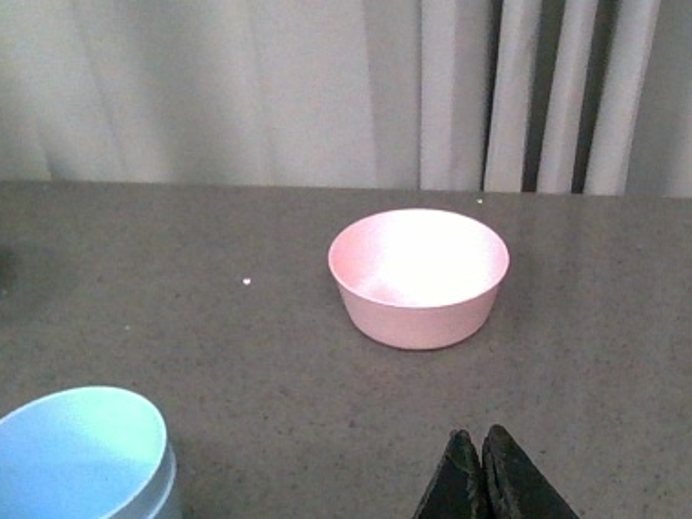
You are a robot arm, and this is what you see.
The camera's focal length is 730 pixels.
### what depth is the pink bowl at [420, 275] at
No need to be exact.
54 centimeters

### Not the length, the width: how wide is the pink bowl at [420, 275]? No need to be exact.
11 centimeters

